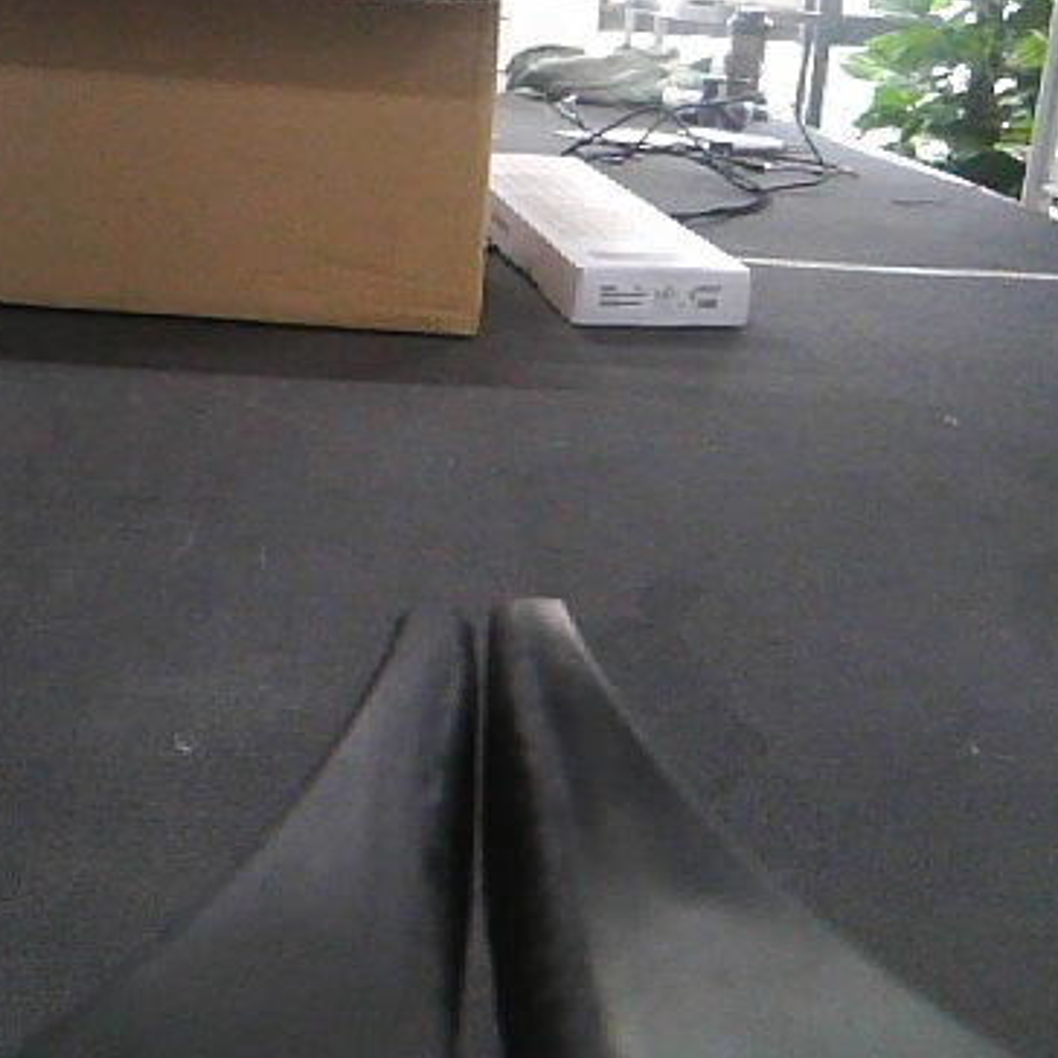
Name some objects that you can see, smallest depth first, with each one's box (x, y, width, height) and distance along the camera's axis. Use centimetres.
- white rectangular box: [488, 154, 262, 174], 112.9 cm
- black cable: [555, 93, 297, 131], 189.2 cm

